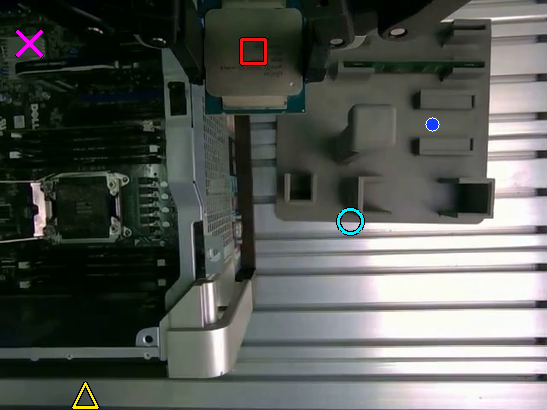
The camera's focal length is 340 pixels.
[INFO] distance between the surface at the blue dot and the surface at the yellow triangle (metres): 0.49
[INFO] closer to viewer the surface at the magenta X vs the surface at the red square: surface at the red square
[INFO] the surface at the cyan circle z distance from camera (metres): 0.36
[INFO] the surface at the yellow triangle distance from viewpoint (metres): 0.39
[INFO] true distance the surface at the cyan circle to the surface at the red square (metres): 0.25
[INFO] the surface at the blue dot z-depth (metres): 0.35
